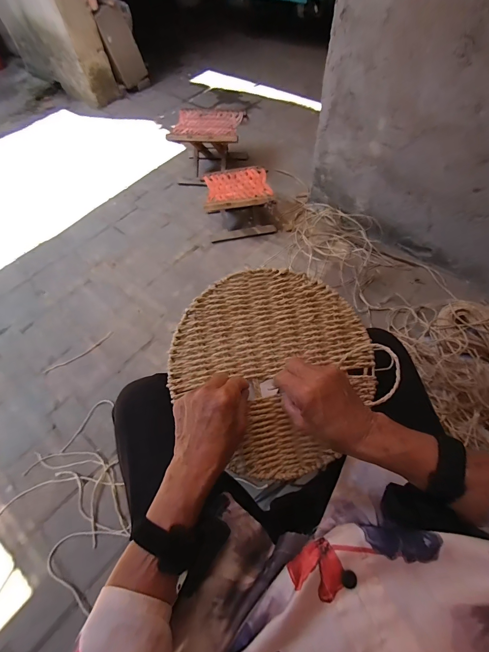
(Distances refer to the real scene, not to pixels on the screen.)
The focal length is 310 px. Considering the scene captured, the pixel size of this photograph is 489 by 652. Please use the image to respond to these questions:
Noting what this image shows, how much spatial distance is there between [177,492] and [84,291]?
1.121 metres

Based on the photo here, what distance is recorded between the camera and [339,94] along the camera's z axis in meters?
1.022

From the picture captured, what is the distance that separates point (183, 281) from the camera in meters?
1.245

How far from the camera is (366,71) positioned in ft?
3.039

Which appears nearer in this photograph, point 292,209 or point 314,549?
point 314,549

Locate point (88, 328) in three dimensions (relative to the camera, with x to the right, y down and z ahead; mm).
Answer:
(-575, 8, 1144)

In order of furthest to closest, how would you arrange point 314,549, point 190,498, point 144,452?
point 144,452 → point 190,498 → point 314,549

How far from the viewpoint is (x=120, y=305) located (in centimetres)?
119.3

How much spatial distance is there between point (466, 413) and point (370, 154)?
89.7 cm

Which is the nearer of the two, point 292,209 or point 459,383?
point 459,383

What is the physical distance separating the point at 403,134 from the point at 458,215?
324 mm

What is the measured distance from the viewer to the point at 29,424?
0.946 m

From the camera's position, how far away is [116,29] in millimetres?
1982

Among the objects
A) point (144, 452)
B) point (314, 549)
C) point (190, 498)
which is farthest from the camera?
point (144, 452)

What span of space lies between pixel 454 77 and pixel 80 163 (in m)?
1.966

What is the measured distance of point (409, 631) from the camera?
22.8 cm

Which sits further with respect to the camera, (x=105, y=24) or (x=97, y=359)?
(x=105, y=24)

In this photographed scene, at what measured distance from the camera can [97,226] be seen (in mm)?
1452

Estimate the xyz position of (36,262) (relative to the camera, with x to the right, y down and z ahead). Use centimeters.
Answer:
(-89.9, -27.5, 133.7)

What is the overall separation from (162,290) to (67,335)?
0.382 meters

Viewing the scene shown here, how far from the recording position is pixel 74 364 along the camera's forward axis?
102.8 centimetres

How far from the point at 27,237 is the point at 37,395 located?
41.60 inches

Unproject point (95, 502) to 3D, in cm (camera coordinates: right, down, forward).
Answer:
(-39.6, 46.9, 82.5)
